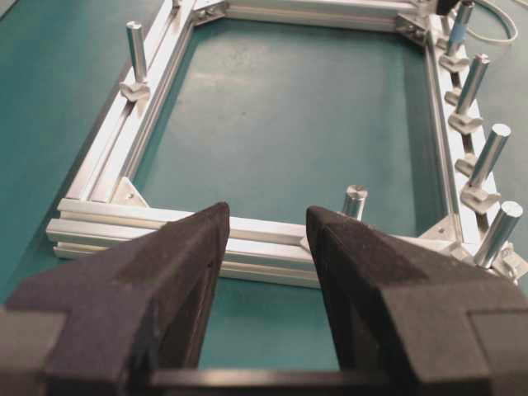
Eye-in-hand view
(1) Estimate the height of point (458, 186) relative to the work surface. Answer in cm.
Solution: approximately 3cm
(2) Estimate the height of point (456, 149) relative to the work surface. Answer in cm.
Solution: approximately 3cm
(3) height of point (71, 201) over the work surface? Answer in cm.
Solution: approximately 3cm
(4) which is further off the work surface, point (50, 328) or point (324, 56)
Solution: point (50, 328)
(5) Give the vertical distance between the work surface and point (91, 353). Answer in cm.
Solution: approximately 24cm
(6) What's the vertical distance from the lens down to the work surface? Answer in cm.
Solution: approximately 30cm
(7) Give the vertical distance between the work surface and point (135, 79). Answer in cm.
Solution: approximately 3cm
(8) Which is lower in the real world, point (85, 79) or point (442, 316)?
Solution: point (85, 79)
